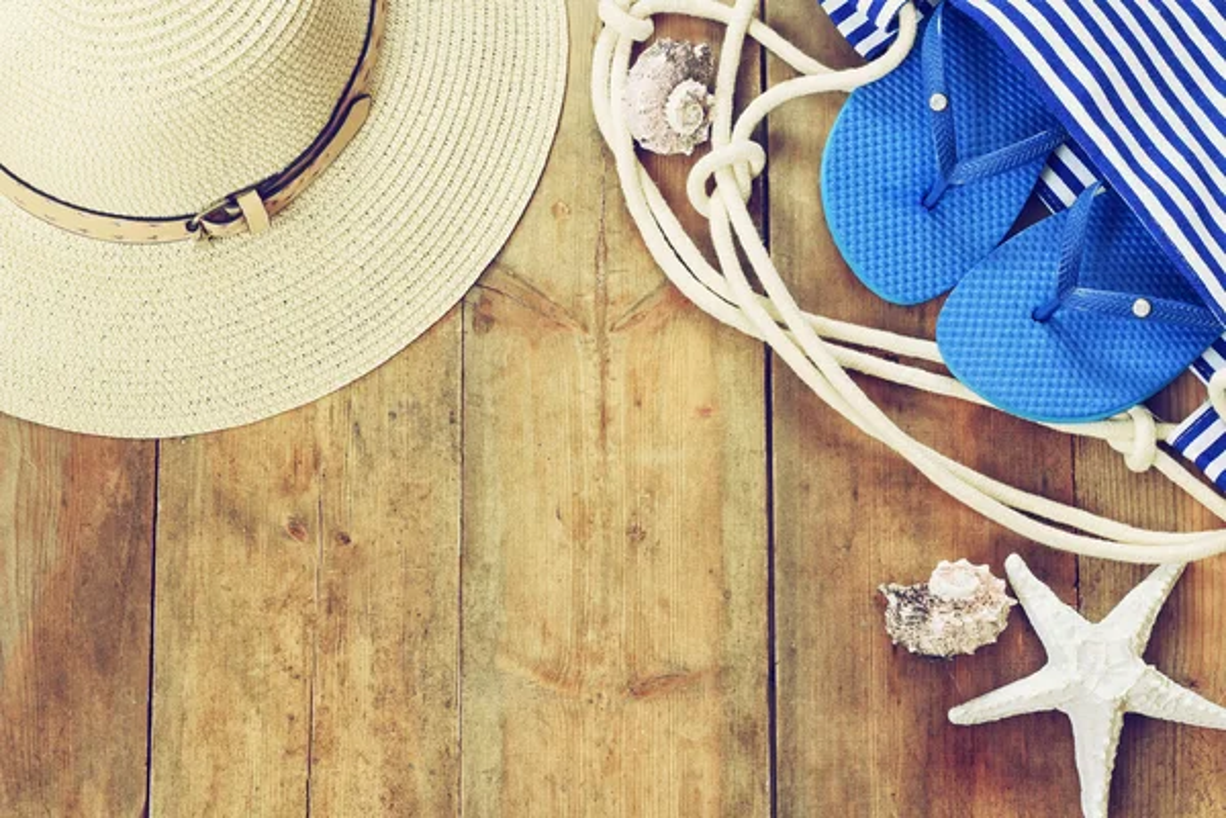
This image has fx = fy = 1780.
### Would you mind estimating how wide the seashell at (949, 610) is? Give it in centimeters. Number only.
4.3

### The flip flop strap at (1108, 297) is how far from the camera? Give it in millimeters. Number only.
814

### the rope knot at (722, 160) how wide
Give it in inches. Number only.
1.1

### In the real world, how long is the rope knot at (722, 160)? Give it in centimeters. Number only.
4.0

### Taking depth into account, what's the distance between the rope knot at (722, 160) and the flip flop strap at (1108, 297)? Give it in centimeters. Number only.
18.7

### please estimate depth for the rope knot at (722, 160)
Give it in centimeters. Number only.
82.2

